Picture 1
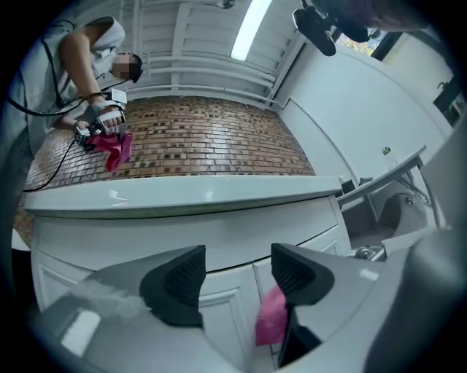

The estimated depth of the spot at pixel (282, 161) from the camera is 1.063 m.
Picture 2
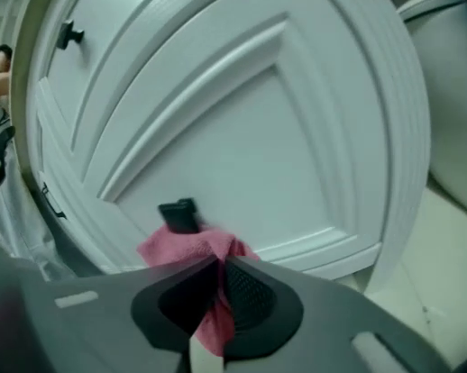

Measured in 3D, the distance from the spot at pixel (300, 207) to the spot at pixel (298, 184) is 0.019 m.
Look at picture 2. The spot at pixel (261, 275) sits 0.070 m from the camera.
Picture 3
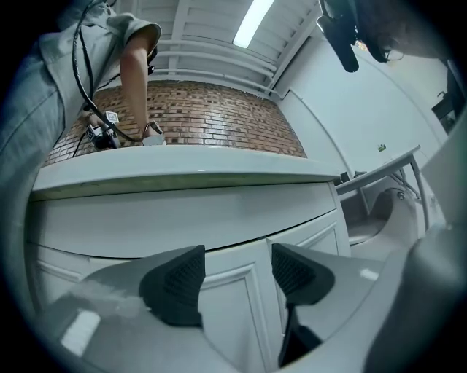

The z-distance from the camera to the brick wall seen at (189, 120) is 0.822 m.
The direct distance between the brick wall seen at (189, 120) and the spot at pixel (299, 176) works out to 0.980 m.
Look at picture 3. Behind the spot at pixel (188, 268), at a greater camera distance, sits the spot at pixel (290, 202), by 0.149 m.
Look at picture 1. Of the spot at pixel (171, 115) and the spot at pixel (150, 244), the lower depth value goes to the spot at pixel (150, 244).
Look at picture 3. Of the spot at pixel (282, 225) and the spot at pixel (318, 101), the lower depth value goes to the spot at pixel (282, 225).
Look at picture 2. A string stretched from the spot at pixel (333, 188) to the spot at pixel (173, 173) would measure 0.114 m.
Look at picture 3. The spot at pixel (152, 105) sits 0.764 m from the camera.
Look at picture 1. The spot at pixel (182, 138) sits 0.857 m from the camera.
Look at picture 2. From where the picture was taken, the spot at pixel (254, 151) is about 0.080 m away.
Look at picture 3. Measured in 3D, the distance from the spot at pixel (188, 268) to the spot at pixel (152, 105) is 1.339 m.
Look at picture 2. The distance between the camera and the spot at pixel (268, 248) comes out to 0.121 m.
